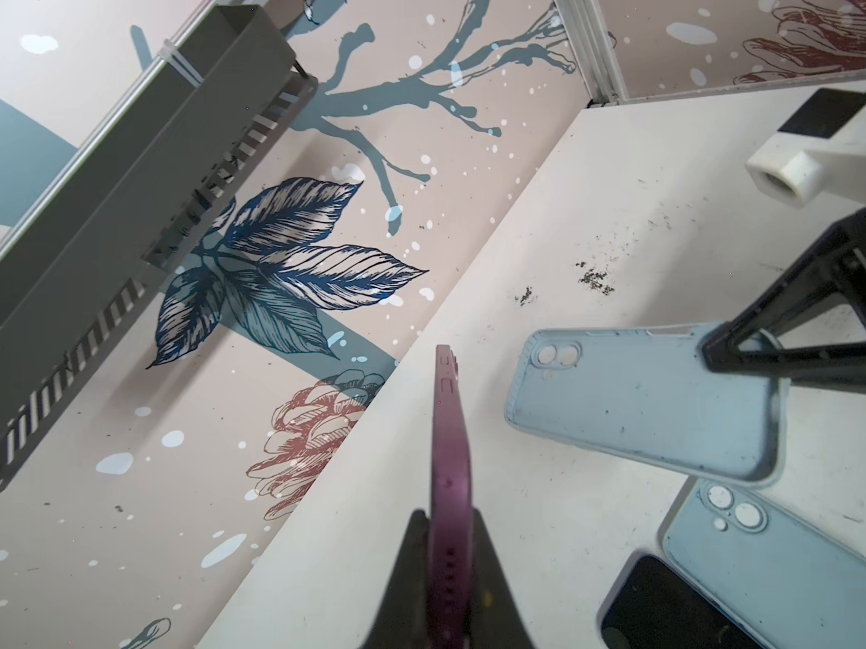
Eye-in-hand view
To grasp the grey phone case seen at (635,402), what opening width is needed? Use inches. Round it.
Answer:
3 inches
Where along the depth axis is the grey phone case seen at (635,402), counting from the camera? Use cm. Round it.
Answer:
21 centimetres
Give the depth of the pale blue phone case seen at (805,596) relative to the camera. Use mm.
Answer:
229 millimetres
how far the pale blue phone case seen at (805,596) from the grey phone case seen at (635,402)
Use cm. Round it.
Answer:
17 centimetres
